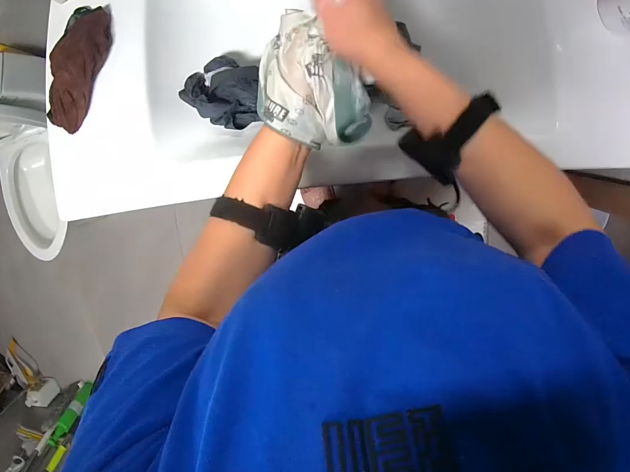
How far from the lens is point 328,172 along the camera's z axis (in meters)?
0.46

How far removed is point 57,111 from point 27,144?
36.66 inches

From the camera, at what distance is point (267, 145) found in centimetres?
33.2

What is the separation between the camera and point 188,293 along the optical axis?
305 mm

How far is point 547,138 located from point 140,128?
0.61 meters

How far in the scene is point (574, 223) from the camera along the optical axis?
24.2 cm

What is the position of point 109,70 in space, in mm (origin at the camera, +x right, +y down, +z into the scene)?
(-317, -251, 450)

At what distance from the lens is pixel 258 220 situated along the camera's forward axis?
0.33 metres

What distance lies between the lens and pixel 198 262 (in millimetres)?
313

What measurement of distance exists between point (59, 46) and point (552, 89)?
0.75m

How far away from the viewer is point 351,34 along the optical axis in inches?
11.05

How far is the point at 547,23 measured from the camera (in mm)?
409

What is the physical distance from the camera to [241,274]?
0.31 metres

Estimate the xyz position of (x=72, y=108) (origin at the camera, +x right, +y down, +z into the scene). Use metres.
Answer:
(-0.362, -0.187, 0.427)

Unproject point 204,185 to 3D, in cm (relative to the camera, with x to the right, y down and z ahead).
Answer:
(-16.1, -7.3, 50.7)
